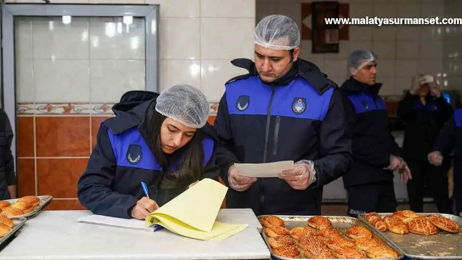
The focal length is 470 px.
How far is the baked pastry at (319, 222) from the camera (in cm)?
195.2
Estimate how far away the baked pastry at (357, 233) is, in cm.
186.4
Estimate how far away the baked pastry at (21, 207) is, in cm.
194.8
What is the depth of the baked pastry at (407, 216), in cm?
205.5
